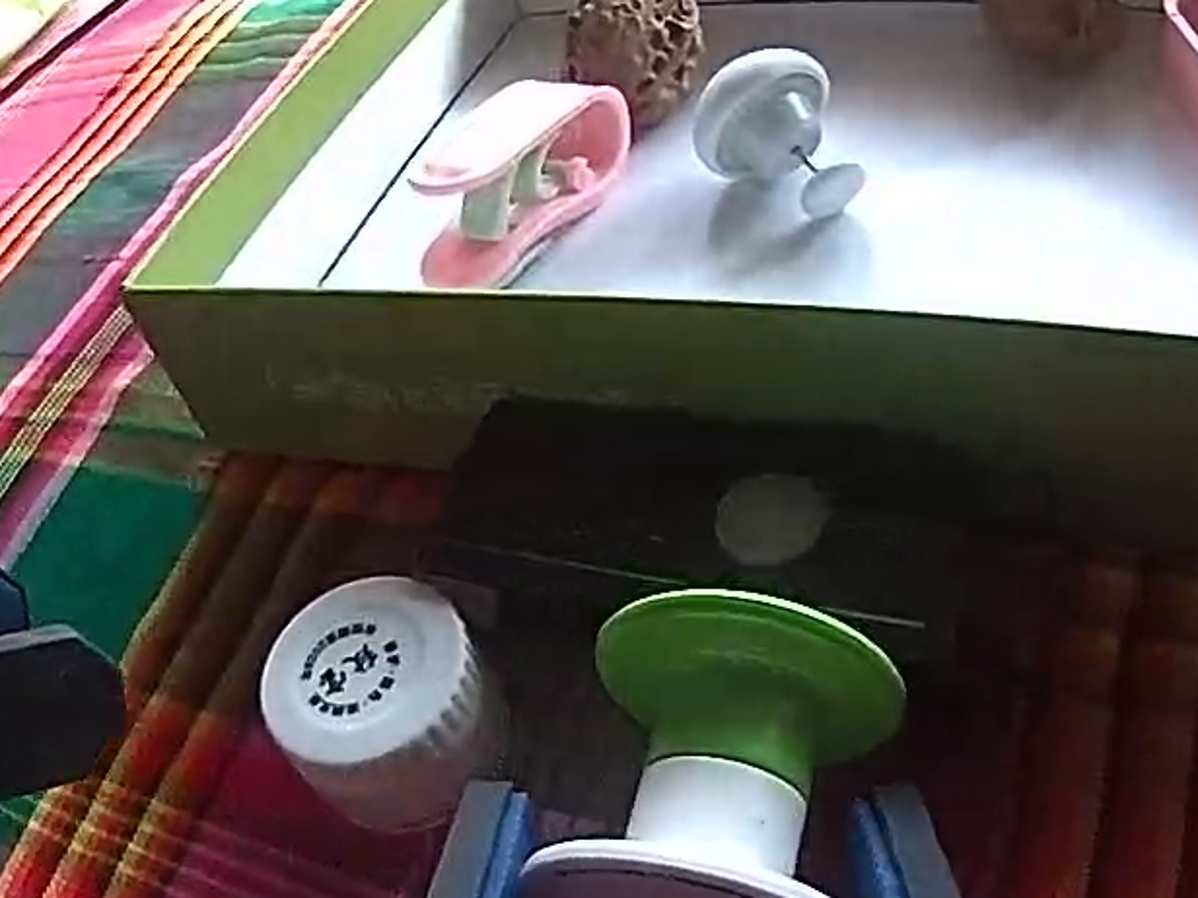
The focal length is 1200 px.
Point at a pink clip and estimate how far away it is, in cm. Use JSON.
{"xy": [529, 158], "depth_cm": 19.8}
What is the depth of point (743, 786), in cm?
11.2
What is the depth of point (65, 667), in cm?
12.6
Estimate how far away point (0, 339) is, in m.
0.235
